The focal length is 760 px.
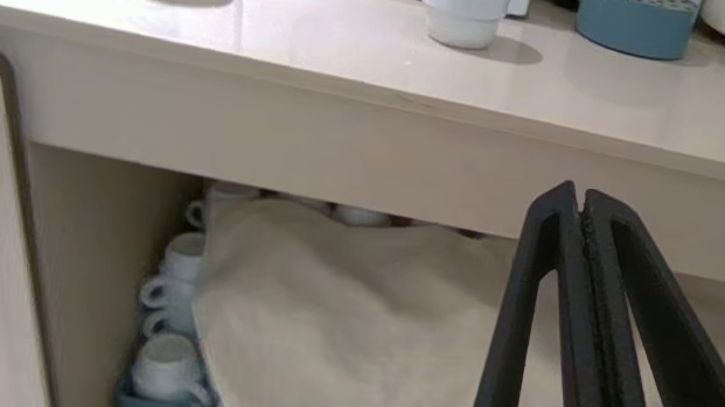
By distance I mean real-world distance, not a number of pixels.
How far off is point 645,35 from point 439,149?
28.9 centimetres

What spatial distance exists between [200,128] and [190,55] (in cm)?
5.8

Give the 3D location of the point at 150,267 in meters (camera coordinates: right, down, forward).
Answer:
(-0.239, 0.076, 0.940)

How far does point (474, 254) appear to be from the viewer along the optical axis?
2.861 ft

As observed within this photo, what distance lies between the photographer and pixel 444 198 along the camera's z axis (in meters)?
0.593

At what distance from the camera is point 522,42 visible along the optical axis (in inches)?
27.56

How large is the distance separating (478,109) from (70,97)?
0.993 ft

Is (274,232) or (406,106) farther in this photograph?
(274,232)

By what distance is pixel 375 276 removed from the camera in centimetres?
86.9

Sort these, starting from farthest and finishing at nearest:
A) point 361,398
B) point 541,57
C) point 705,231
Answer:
point 361,398 → point 541,57 → point 705,231

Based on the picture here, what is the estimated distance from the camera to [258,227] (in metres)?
0.897

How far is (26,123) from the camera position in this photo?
0.637 m

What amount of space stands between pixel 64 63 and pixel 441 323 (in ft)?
1.402

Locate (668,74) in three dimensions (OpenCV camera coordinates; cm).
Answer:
(29.2, -12.6, 69.3)

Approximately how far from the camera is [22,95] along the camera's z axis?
0.625 metres

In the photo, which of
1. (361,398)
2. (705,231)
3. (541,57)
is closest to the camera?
(705,231)

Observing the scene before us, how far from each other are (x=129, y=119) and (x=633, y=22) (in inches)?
18.06

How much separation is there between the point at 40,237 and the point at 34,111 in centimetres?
11.5

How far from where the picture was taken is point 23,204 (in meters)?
0.663

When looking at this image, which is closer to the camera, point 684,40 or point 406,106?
point 406,106

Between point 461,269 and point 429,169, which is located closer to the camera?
point 429,169

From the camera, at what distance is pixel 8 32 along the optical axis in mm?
600

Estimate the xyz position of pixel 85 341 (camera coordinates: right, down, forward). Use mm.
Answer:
(-268, 138, 812)
